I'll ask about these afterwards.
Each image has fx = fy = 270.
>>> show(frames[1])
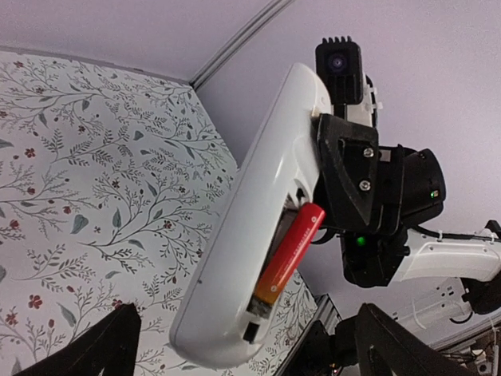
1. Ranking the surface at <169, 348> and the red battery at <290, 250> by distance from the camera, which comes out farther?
The surface at <169, 348>
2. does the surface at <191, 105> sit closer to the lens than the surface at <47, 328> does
No
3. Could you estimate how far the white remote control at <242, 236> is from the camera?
Roughly 8.6 cm
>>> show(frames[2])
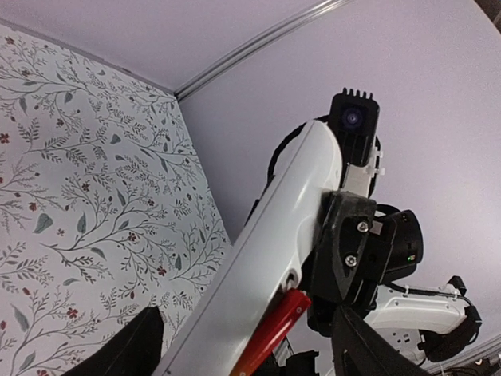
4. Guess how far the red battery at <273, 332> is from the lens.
Roughly 8.6 cm
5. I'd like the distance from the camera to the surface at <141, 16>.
Roughly 46.0 cm
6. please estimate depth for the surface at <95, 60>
Roughly 46.9 cm
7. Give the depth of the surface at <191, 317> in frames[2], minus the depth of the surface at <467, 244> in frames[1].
-19.6 cm
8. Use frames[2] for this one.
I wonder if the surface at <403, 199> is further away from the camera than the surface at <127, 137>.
Yes
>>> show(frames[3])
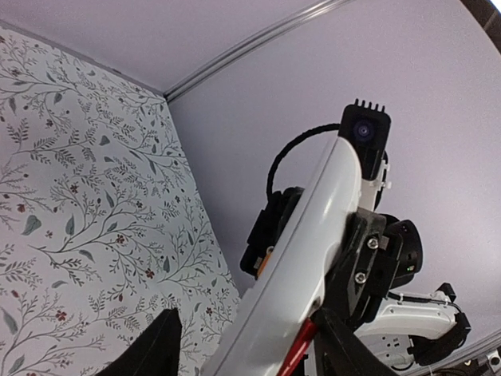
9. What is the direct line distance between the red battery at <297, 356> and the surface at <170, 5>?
Roughly 62.1 cm
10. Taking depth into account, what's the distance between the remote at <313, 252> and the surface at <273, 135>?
Roughly 63.1 cm
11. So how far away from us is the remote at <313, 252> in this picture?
Roughly 8.2 cm
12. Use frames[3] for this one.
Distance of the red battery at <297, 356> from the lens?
Roughly 8.2 cm
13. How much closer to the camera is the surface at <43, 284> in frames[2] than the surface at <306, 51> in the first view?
40.7 cm
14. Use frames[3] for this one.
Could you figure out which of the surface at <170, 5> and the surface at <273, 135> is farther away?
The surface at <273, 135>
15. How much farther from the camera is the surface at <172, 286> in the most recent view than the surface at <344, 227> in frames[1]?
29.1 cm
